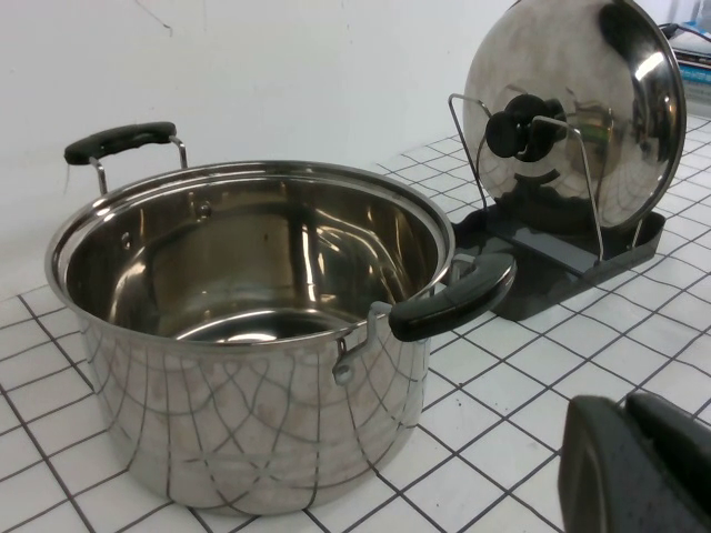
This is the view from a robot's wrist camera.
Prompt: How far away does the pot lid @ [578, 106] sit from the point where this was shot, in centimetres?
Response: approx. 51.3 cm

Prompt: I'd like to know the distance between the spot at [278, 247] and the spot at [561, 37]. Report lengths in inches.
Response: approx. 10.6 in

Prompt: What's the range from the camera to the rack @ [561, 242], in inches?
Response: approx. 24.6 in

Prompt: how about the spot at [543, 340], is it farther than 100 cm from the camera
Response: no

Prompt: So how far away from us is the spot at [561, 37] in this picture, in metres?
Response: approx. 0.516 m

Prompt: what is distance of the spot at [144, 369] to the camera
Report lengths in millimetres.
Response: approx. 328 mm

